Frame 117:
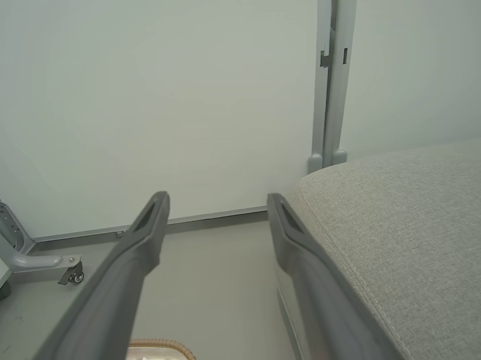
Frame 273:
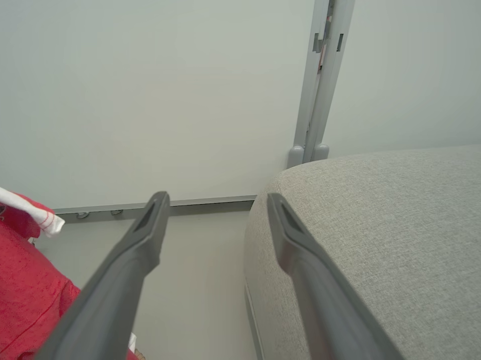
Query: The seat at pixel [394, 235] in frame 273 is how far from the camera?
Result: roughly 265 mm
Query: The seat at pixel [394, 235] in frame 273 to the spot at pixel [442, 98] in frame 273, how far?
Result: roughly 607 mm
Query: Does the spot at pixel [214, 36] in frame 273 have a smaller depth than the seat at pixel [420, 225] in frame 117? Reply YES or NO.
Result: NO
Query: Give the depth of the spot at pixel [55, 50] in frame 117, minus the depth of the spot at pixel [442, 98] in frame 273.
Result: -175 mm
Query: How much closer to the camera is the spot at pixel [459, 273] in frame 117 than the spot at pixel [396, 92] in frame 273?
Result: 409 mm
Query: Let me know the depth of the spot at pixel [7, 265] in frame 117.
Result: roughly 616 mm
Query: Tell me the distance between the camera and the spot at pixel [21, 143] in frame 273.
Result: roughly 545 mm
